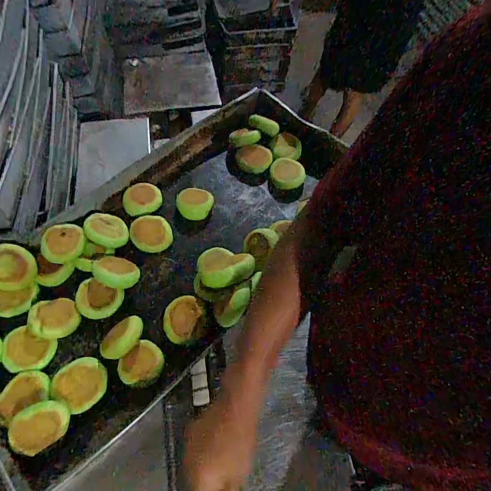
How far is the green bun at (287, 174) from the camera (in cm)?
78.4
